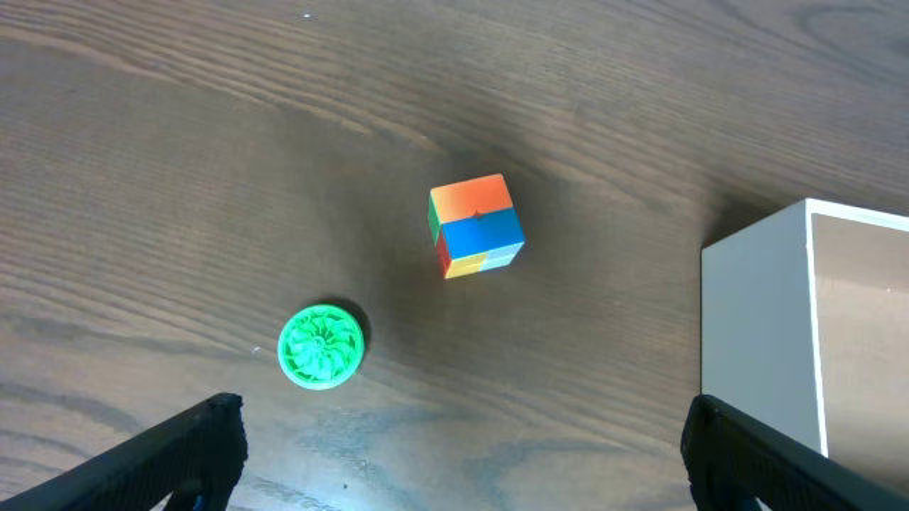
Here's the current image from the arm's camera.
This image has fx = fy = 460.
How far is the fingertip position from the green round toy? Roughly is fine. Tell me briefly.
roughly 8 inches

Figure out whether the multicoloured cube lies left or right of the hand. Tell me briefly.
The multicoloured cube? right.

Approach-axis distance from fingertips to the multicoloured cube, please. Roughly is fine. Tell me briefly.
Looks like 8 inches.

